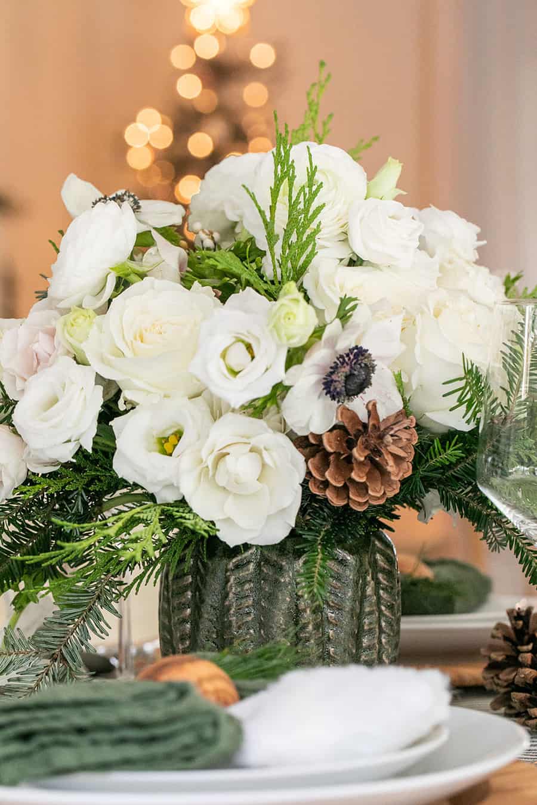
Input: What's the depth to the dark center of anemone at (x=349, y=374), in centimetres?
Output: Its depth is about 74.8 cm.
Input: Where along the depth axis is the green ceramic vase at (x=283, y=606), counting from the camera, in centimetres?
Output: It's about 79.5 cm away.
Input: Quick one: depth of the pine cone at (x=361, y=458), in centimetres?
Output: It's roughly 76.3 cm from the lens.
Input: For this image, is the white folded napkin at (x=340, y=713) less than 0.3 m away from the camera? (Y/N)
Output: N.
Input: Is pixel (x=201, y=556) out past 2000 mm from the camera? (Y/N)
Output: N.
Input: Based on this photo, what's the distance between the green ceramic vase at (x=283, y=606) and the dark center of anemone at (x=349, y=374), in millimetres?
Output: About 138 mm, straight-line.
